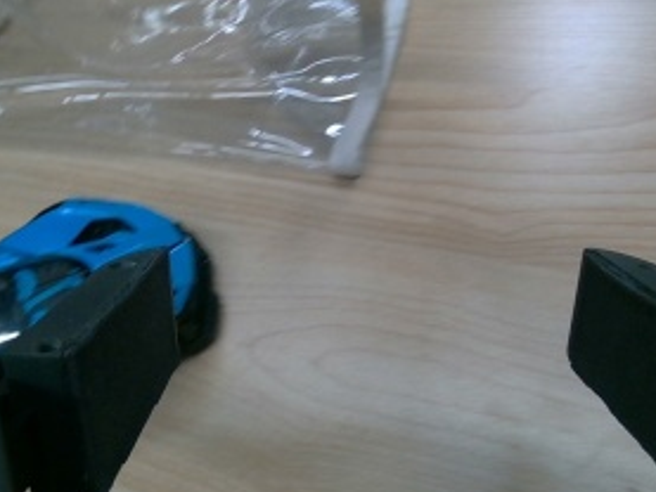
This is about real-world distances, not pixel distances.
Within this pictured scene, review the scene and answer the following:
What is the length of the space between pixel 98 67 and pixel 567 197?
0.235 m

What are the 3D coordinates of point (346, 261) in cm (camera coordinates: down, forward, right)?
(0.5, 17.0, 0.6)

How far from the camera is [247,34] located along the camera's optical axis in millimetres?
261

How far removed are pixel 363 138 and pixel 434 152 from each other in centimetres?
2.7

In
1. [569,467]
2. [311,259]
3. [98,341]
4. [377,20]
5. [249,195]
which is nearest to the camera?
[98,341]

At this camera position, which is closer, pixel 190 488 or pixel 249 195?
pixel 190 488

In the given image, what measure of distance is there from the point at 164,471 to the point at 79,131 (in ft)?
0.544

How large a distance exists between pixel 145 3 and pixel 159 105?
104mm

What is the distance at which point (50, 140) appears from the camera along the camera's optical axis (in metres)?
0.237

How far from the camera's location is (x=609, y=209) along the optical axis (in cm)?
16.5

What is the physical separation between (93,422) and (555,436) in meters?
0.111

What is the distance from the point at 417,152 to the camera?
19.4cm

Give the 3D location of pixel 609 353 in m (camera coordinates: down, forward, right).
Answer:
(0.017, 0.081, 0.045)

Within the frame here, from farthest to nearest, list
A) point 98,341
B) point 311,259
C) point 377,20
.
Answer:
point 377,20
point 311,259
point 98,341

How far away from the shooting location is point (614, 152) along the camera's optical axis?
7.04 inches

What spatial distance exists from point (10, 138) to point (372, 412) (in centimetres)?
21.5

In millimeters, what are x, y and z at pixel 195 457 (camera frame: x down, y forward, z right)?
(58, 141, -36)

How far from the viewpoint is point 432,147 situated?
0.637 feet

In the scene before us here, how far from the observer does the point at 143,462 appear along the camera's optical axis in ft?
0.468

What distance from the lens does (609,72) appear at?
20.3 cm

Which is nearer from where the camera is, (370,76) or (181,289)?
(181,289)

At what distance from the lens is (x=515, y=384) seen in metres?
0.138

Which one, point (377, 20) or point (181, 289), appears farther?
point (377, 20)
